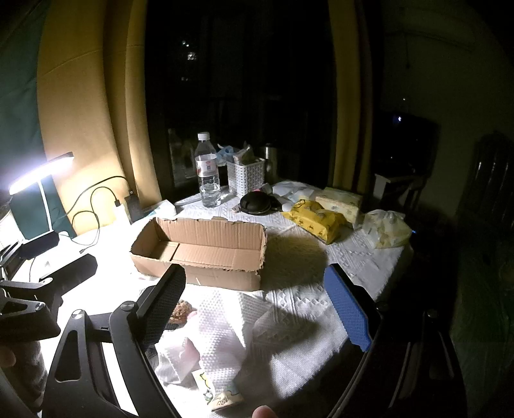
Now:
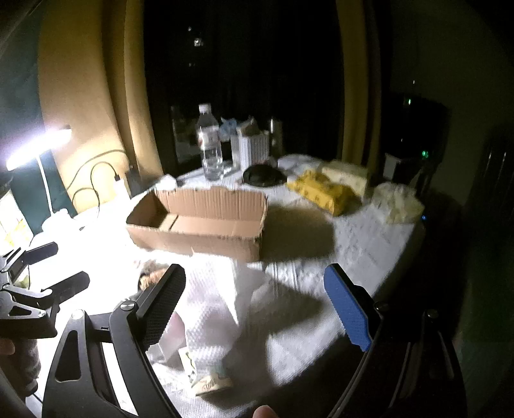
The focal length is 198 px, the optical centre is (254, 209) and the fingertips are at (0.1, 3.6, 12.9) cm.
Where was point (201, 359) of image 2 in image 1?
[217, 380]
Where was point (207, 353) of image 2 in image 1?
[221, 374]
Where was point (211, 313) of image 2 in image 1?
[221, 339]
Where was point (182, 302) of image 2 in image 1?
[194, 330]
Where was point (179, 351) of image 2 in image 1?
[192, 373]
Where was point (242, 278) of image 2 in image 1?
[248, 308]
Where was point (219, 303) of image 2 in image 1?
[228, 330]
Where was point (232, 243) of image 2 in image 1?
[235, 274]
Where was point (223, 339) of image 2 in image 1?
[233, 361]
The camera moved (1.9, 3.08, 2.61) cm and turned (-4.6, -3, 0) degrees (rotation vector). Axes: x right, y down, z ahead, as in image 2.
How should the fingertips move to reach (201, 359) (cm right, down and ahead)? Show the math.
Same point in image 1: (217, 380)
Lens distortion: large, but it mostly cancels out here
With the camera's turn undone = (217, 380) rotated by (4.6, 3, 0) degrees = (230, 353)
Shift in x = 230 - 201 = 29 px
Pixels from centre = 230 - 254 = -24 px
Depth = (focal length · move right - pixels from centre · move ahead) / shift = (198 · 1.9 - (-24) · 2.61) / 29 = (376.2 - (-62.64)) / 29 = 438.84 / 29 = 15.1 cm
Right of the camera ≈ -5.3 cm
Down from the camera ≈ 14.9 cm
From the fingertips = (right, down, depth) - fingertips = (-5.3, 14.9, 15.1) - (0.1, 3.6, 12.9) = (-5.4, 11.3, 2.2) cm
Between the fingers? no
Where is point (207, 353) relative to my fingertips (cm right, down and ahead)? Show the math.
Same point in image 1: (221, 374)
Lens distortion: large, but it mostly cancels out here
With the camera's turn undone = (221, 374) rotated by (4.6, 3, 0) degrees = (233, 348)
Shift in x = 233 - 207 = 26 px
Pixels from centre = 233 - 254 = -21 px
Depth = (focal length · move right - pixels from centre · move ahead) / shift = (198 · 1.9 - (-21) · 2.61) / 26 = (376.2 - (-54.81)) / 26 = 431.01 / 26 = 16.6 cm
Right of the camera ≈ -5.0 cm
Down from the camera ≈ 15.2 cm
From the fingertips = (right, down, depth) - fingertips = (-5.0, 15.2, 16.6) - (0.1, 3.6, 12.9) = (-5.1, 11.6, 3.7) cm
Between the fingers? no
